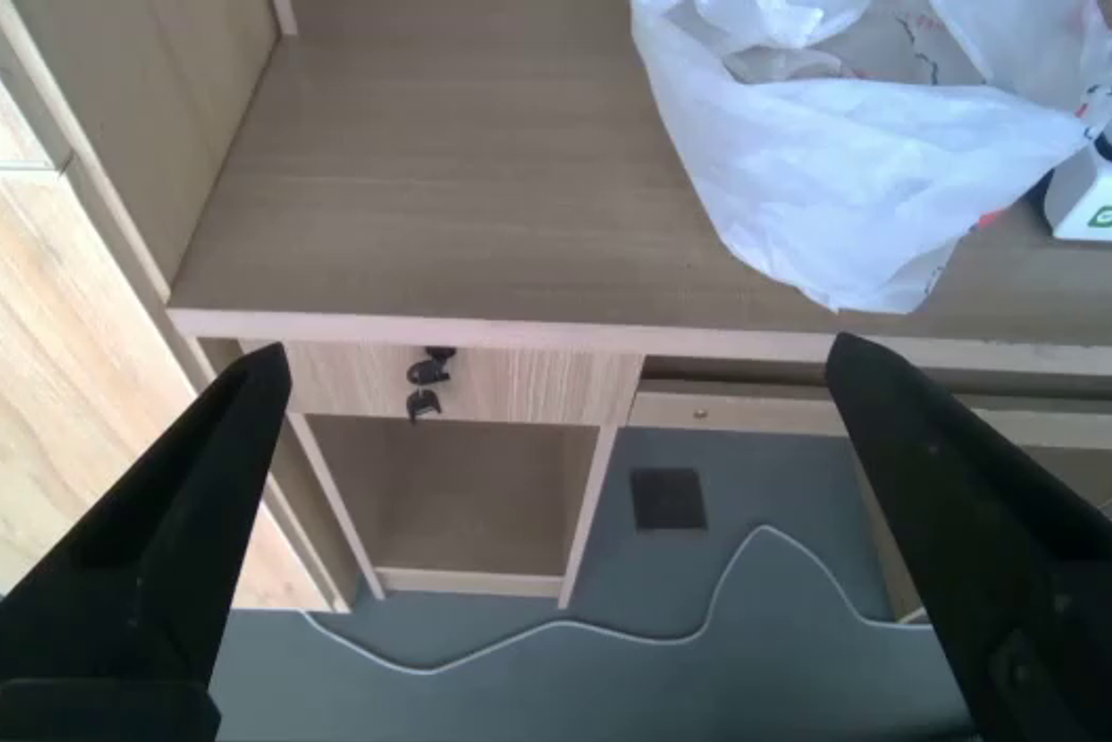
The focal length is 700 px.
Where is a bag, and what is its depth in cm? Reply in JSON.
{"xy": [870, 146], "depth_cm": 39.5}
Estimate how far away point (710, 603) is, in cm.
106.7
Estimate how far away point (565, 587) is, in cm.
94.7
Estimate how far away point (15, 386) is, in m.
0.522
